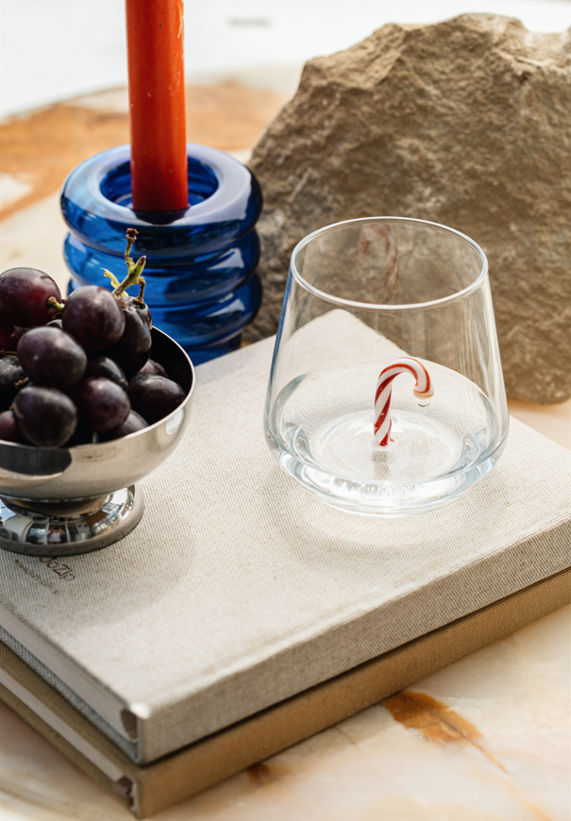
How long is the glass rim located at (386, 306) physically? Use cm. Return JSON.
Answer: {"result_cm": 6.9}
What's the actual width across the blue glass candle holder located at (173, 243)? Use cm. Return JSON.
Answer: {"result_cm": 7.2}
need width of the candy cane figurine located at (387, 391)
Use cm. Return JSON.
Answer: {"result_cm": 2.1}
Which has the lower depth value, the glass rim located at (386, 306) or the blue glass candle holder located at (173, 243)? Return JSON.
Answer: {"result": "glass rim"}
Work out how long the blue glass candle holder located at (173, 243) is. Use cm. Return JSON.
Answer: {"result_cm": 10.2}
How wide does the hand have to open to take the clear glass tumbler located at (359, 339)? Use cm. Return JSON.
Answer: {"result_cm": 8.8}
